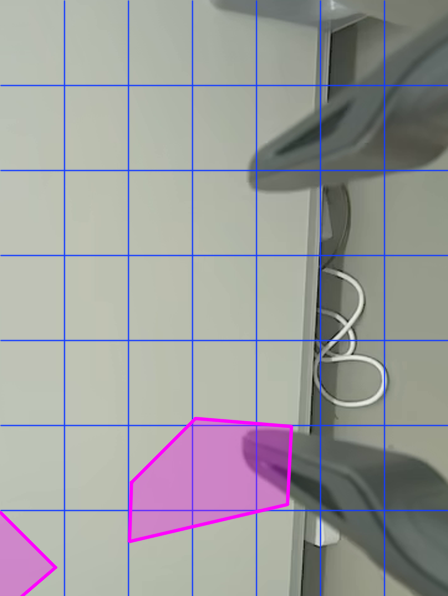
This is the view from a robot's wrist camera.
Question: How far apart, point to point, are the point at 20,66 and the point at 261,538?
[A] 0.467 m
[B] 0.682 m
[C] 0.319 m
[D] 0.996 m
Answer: B

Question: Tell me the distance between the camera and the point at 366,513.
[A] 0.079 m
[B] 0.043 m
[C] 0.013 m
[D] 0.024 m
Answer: A

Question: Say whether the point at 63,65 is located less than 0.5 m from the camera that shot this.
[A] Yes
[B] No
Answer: B

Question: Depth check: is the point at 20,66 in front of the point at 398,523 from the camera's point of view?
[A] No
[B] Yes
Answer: A

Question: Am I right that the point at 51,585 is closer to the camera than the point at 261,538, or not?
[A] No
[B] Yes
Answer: B

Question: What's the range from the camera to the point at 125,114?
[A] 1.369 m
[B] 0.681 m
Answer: B

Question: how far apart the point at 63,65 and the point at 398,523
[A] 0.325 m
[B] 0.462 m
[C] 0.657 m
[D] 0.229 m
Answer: C

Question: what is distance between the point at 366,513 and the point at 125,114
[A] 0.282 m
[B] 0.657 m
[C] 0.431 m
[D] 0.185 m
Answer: B

